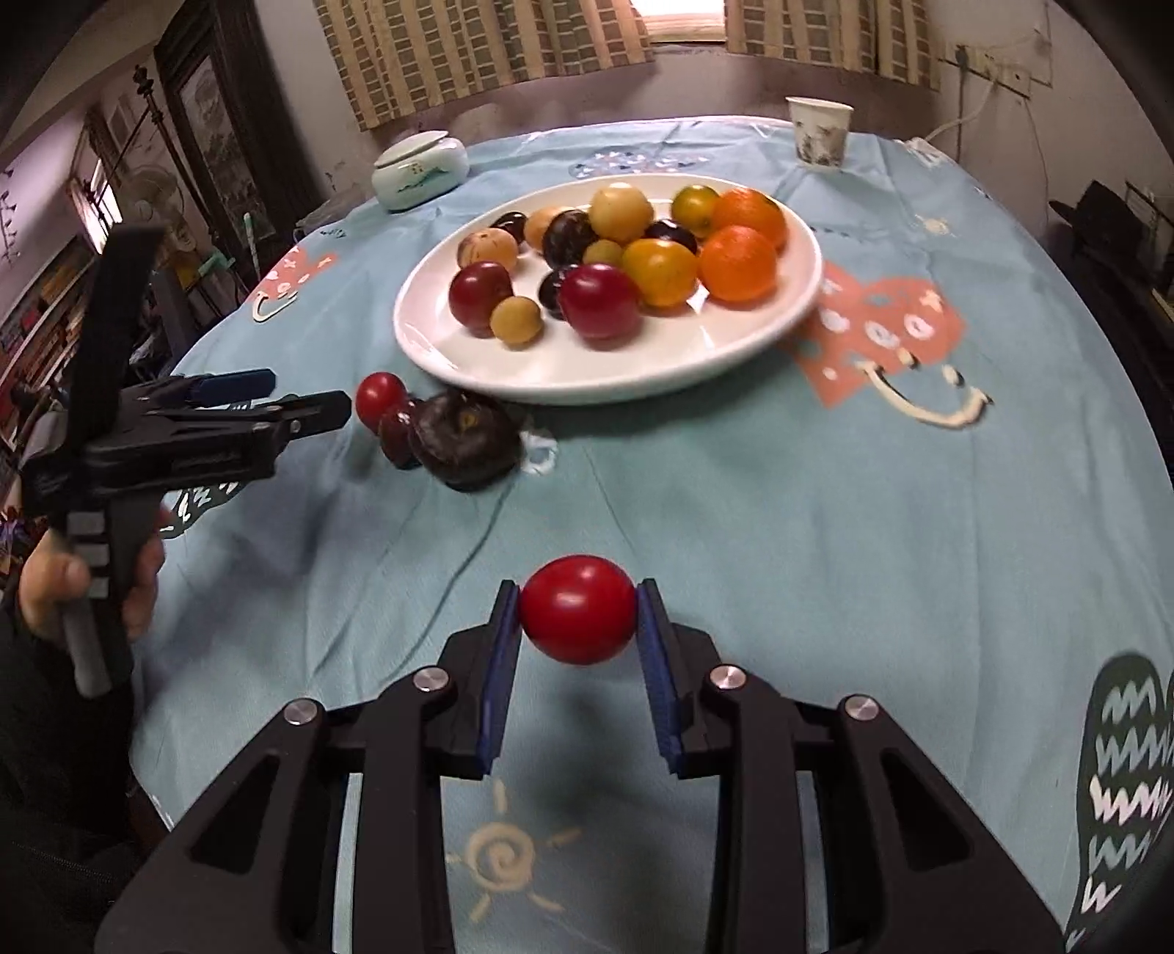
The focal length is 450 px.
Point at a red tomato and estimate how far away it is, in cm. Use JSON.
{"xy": [577, 607], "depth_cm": 10.6}
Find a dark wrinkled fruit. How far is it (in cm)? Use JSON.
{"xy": [467, 439], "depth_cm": 18.4}
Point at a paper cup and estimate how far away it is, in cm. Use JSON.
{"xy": [821, 150], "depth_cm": 32.7}
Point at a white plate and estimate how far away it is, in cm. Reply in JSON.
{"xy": [540, 369], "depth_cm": 22.2}
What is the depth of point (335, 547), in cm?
19.0
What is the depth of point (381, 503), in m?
0.201
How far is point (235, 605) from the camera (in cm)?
18.4
